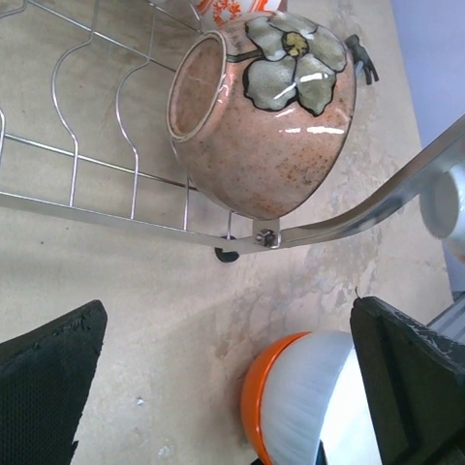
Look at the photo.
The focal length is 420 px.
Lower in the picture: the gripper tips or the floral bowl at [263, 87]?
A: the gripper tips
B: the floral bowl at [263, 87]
A
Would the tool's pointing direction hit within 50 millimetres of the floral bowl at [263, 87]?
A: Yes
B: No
A
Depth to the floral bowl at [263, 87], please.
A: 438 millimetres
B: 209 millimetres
B
